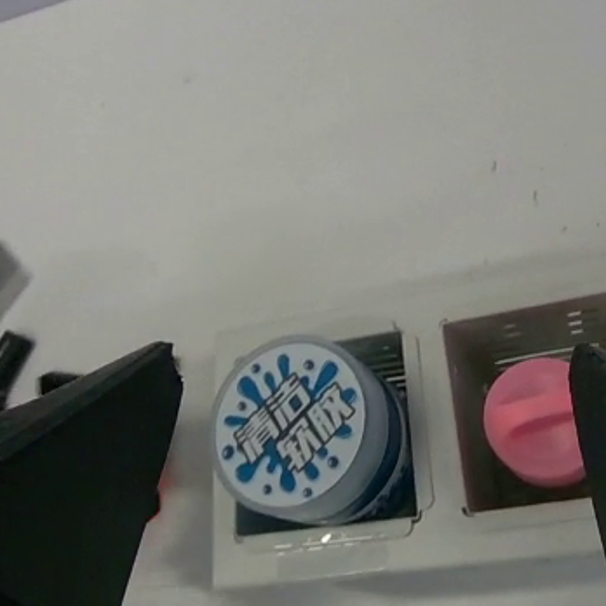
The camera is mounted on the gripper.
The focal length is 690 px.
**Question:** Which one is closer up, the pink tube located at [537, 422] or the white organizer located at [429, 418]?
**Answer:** The pink tube.

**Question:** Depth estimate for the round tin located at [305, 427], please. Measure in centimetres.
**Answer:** 23.7 centimetres.

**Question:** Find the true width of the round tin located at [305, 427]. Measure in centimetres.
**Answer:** 6.9 centimetres.

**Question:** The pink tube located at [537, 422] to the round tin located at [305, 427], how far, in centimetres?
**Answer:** 7.9 centimetres.

